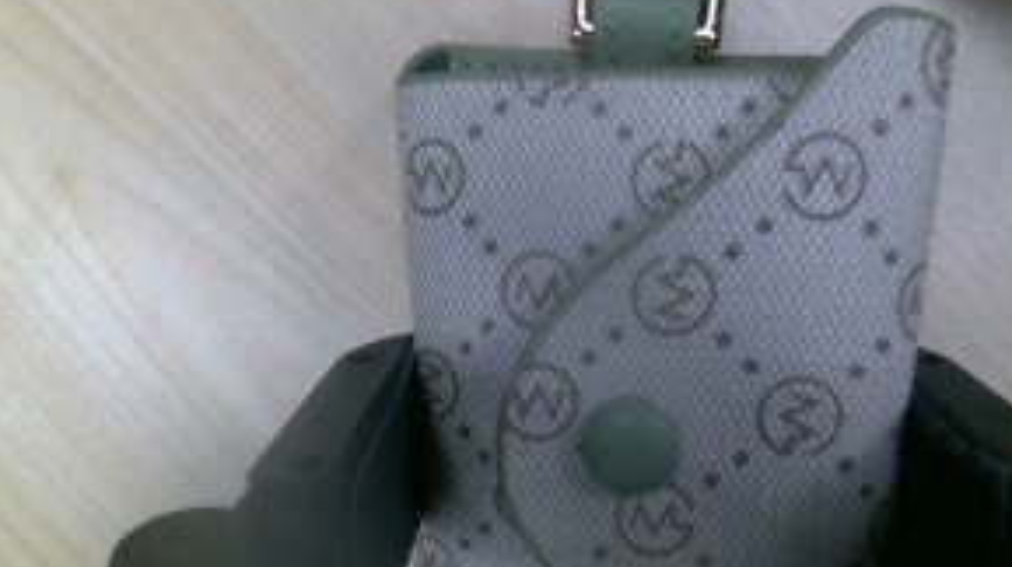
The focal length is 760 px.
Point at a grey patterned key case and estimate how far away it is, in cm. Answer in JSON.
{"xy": [667, 215], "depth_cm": 7.7}
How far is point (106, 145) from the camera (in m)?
0.114
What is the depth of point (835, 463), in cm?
7.2
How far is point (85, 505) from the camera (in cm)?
12.9
